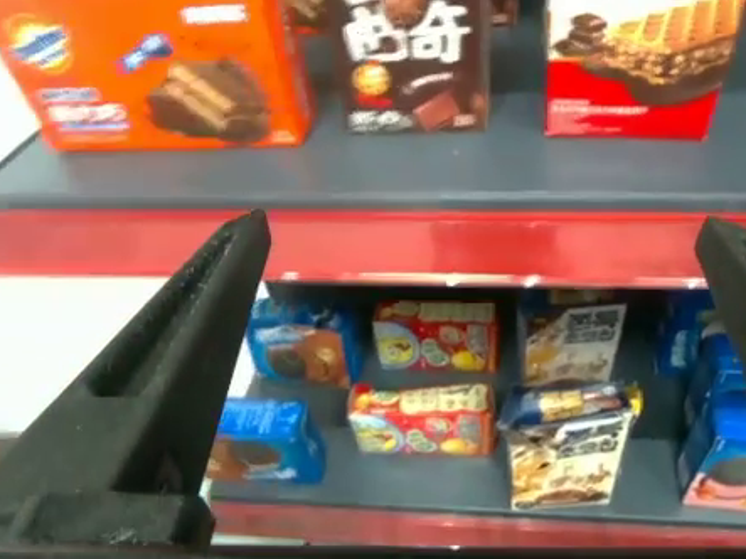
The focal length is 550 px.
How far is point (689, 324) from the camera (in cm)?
61.2
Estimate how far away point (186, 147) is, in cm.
33.8
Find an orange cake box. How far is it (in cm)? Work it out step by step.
Pixel: (154, 56)
Opposite edges: (9, 69), (298, 53)
Span in pixels = √((298 - 9)² + (69 - 53)²) = 289 px
Physical span ≈ 16.5 cm
Distance = focal length × physical span / span in pixels = 550 × 16.5 / 289 = 31.4 cm
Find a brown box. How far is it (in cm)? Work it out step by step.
Pixel: (408, 5)
Opposite edges: (335, 42), (487, 42)
Span in pixels = 487 - 335 = 152 px
Physical span ≈ 8.5 cm
Distance = focal length × physical span / span in pixels = 550 × 8.5 / 152 = 30.8 cm
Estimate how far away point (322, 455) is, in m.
0.590
